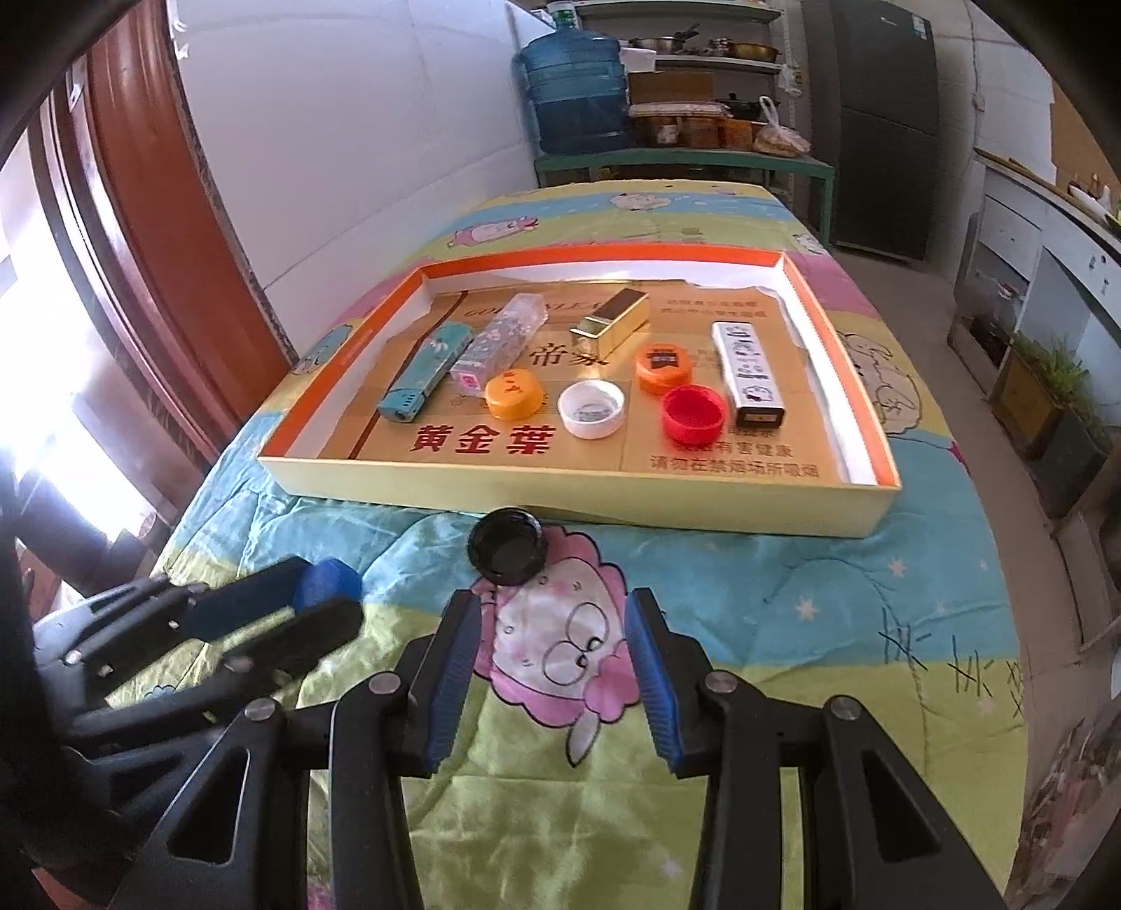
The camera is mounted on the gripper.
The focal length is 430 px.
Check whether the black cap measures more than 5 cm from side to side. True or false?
False.
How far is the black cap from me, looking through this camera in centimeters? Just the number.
16.4
